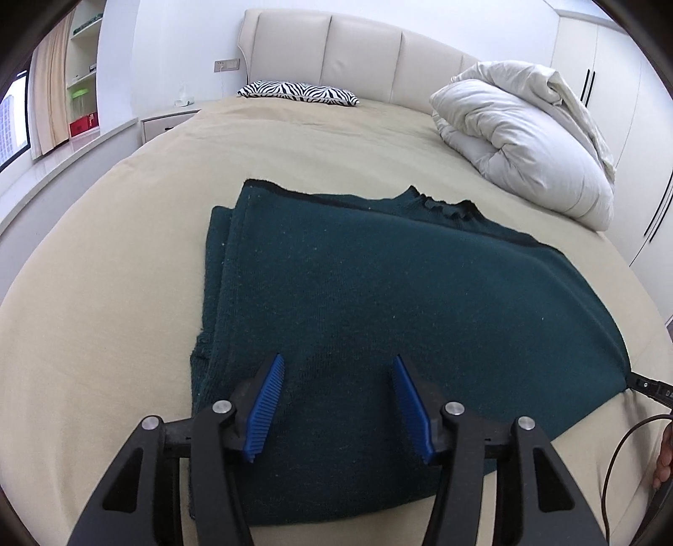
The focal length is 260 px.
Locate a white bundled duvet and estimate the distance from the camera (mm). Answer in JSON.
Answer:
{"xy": [525, 143], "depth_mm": 381}

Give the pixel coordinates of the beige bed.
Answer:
(105, 260)

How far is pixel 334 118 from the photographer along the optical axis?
0.658 meters

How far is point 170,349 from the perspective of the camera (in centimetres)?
12.2

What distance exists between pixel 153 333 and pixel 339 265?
0.424 feet

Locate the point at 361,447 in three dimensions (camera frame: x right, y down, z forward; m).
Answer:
(0.011, 0.073, 0.103)

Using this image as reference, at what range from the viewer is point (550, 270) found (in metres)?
0.239

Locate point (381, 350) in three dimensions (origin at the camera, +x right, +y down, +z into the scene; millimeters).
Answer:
(24, 33, 137)

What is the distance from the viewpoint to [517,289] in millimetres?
195

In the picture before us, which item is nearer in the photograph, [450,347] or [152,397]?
[152,397]

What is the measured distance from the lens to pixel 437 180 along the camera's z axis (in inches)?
15.60

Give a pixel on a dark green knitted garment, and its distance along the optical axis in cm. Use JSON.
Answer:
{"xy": [378, 302], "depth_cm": 15.7}

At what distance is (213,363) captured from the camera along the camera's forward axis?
4.67 inches

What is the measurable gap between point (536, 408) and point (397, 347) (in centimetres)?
11.7

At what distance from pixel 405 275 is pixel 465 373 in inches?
3.07

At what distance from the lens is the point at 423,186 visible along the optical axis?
0.356 meters

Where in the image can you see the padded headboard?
(358, 55)

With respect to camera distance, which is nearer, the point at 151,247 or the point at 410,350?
the point at 410,350

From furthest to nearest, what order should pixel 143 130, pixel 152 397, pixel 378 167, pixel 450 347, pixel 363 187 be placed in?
pixel 143 130, pixel 378 167, pixel 363 187, pixel 450 347, pixel 152 397

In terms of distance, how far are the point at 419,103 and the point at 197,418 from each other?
1776 mm

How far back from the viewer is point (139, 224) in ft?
0.632

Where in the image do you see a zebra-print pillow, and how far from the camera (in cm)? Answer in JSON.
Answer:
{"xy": [298, 90], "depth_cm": 94.0}
